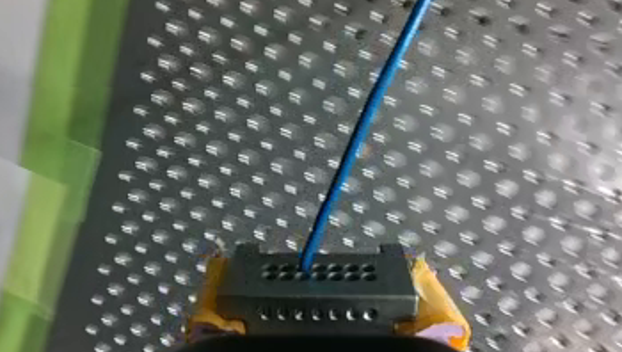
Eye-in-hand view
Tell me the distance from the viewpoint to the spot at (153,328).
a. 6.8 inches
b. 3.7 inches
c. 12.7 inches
c.

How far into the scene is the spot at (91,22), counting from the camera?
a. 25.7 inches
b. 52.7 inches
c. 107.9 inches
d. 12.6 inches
d.

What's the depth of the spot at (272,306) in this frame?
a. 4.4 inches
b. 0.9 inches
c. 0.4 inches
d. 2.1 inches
a.

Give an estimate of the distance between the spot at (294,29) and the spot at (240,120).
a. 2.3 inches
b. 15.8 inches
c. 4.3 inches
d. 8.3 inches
a.

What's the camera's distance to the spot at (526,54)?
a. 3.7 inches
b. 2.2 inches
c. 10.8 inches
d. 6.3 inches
c.

